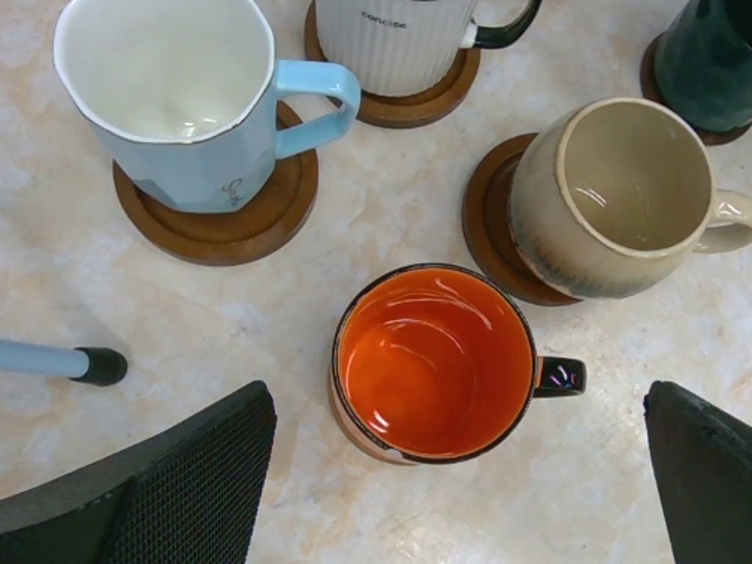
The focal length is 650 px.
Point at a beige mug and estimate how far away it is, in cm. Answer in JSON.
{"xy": [622, 207], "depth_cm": 37.4}
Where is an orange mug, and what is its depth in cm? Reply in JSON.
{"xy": [441, 374], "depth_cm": 35.7}
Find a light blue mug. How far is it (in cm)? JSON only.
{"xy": [177, 80], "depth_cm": 32.4}
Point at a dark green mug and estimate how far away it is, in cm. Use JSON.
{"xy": [724, 39], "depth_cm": 35.9}
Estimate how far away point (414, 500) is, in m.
0.355
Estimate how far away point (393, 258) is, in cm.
38.0
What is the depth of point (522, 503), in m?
0.367
